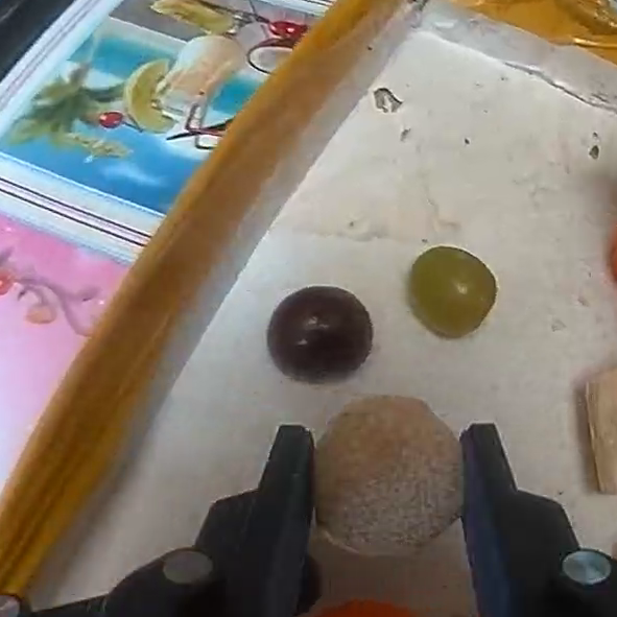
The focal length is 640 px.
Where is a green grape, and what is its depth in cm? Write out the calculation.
Position in the image: (449, 290)
Opposite edges: (410, 268), (488, 315)
Span in pixels = √((488 − 410)² + (315 − 268)²) = 91 px
Real span ≈ 2.5 cm
Distance from the camera = focal length × real span ÷ span in pixels = 640 × 2.5 ÷ 91 = 17.6 cm
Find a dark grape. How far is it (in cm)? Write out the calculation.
Position in the image: (321, 333)
Opposite edges: (266, 334), (373, 334)
Span in pixels = 373 − 266 = 107 px
Real span ≈ 2.7 cm
Distance from the camera = focal length × real span ÷ span in pixels = 640 × 2.7 ÷ 107 = 16.1 cm
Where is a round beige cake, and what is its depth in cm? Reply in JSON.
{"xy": [387, 490], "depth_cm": 11.1}
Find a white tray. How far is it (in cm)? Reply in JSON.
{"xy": [497, 104], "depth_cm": 24.2}
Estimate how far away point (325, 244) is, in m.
0.195
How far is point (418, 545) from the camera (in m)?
0.113
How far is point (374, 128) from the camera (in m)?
0.223
